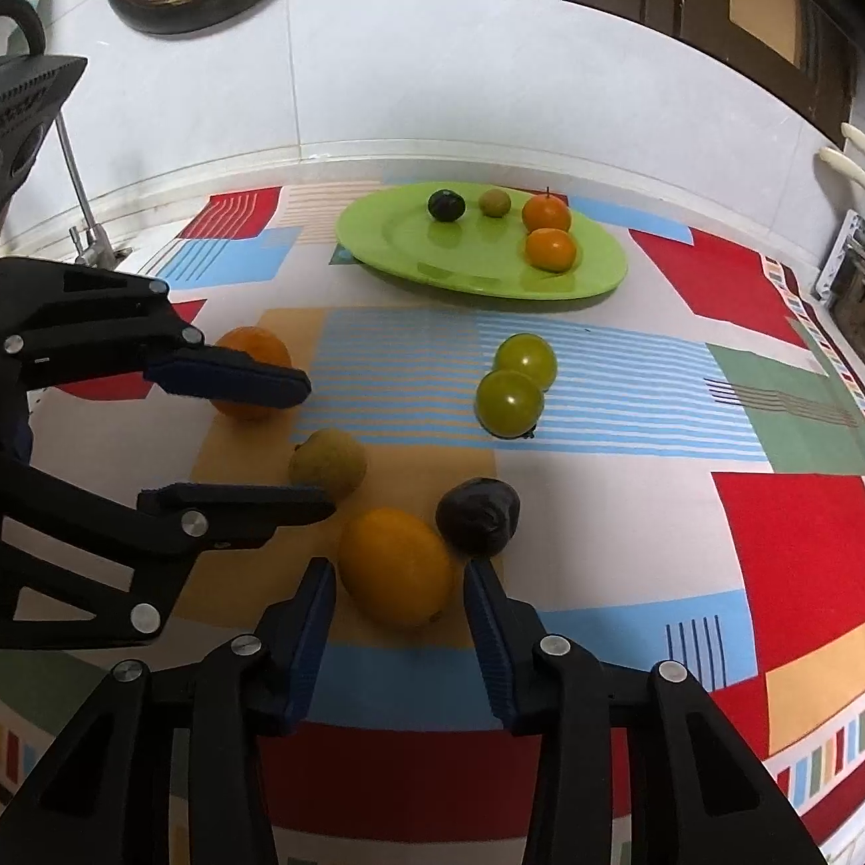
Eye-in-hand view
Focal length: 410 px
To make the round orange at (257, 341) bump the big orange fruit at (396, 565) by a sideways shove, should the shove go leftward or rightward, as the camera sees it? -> rightward
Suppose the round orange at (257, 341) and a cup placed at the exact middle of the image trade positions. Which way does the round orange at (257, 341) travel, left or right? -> right
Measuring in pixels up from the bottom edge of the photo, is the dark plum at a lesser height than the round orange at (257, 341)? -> yes
